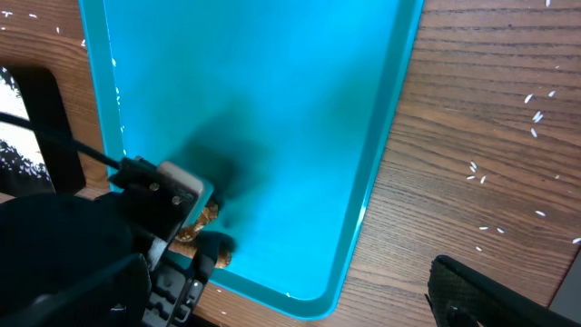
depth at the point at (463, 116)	0.212 metres
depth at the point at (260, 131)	0.275 metres
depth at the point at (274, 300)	0.345 metres
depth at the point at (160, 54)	0.284 metres
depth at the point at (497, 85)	0.198 metres
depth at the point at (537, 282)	0.237 metres
